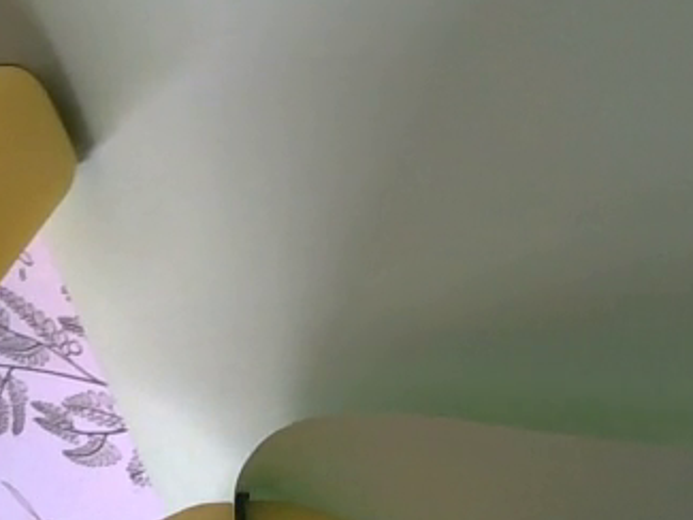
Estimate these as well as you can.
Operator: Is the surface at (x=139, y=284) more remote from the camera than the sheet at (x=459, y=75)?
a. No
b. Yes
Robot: b
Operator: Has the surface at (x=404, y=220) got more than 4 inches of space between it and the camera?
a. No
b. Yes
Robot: a
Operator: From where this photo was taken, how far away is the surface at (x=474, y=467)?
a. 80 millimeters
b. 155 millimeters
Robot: a
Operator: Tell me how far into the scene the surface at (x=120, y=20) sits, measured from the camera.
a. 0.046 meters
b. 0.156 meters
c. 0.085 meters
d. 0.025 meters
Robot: c
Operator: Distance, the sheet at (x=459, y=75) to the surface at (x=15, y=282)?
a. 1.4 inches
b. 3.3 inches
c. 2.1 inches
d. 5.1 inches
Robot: b
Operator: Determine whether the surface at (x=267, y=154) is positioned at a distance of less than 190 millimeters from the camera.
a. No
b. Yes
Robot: b
